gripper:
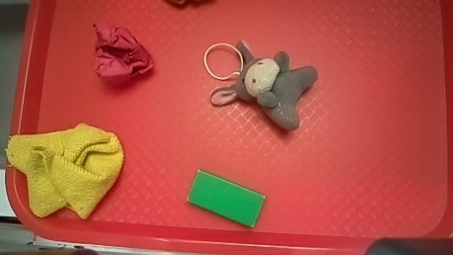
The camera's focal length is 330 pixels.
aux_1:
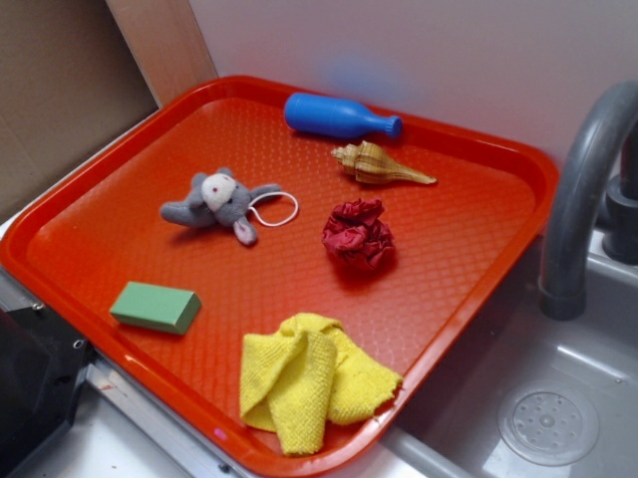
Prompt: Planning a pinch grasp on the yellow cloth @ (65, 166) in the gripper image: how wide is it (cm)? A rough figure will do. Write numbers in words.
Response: Eight centimetres

